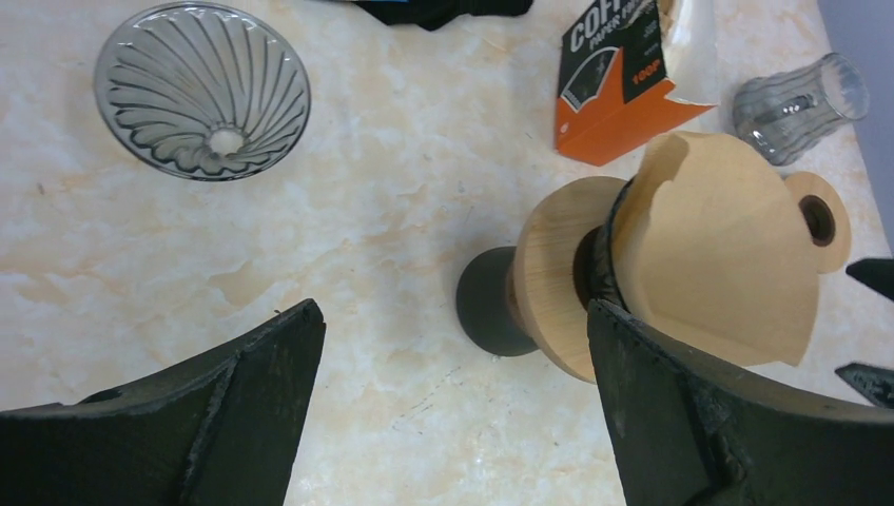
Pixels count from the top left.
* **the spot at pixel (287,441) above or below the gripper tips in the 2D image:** Below
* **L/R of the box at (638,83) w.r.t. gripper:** Right
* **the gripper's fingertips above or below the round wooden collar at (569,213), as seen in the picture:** Below
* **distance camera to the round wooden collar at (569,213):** 25.3 cm
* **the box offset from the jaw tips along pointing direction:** 23.6 cm
